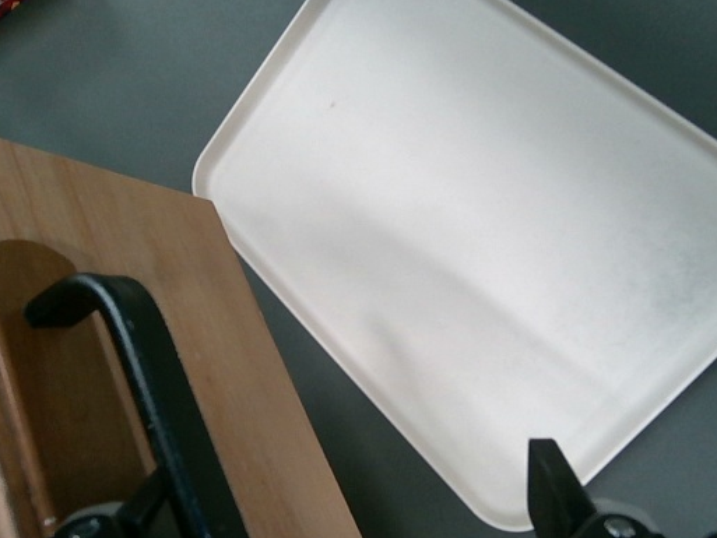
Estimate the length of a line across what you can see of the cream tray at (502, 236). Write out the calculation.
Physical size ≈ 38.5 cm
Edges: (300, 9), (676, 396)
Size in pixels = sqrt((676 - 300)^2 + (396 - 9)^2) = 540 px
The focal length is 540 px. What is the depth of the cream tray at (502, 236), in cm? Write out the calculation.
Depth = focal length * physical size / size in pixels = 540 * 38.5 / 540 = 38.5 cm
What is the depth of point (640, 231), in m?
0.331
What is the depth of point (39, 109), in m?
0.545
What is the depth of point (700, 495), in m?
0.314
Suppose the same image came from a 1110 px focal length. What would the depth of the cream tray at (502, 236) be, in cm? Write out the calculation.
Depth = focal length * physical size / size in pixels = 1110 * 38.5 / 540 = 79.1 cm
